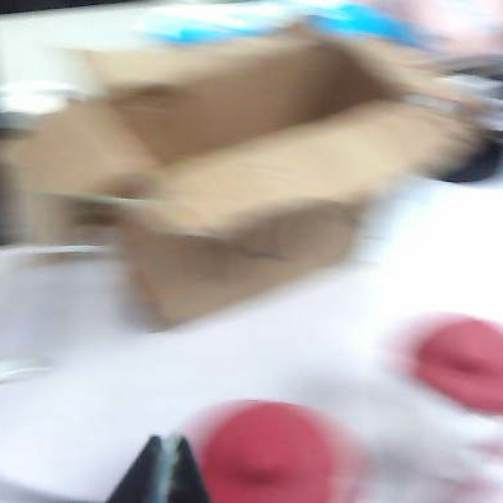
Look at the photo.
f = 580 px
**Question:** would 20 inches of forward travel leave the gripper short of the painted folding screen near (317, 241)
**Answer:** Can't see any painted folding screen.

